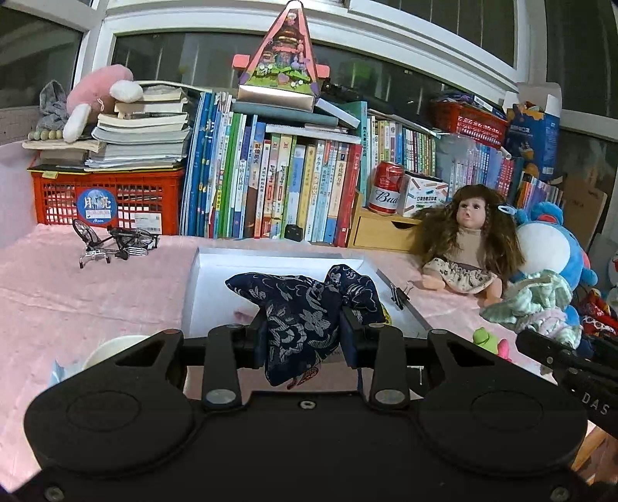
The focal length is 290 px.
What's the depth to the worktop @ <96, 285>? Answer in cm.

I'd estimate 34.0 cm.

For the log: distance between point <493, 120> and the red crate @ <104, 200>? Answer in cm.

98.4 cm

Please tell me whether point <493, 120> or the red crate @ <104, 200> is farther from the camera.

Looks like point <493, 120>.

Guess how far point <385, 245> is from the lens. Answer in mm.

Maybe 662 mm.

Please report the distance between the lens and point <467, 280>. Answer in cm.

Its depth is about 51.3 cm.

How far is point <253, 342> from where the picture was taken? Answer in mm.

About 96 mm.

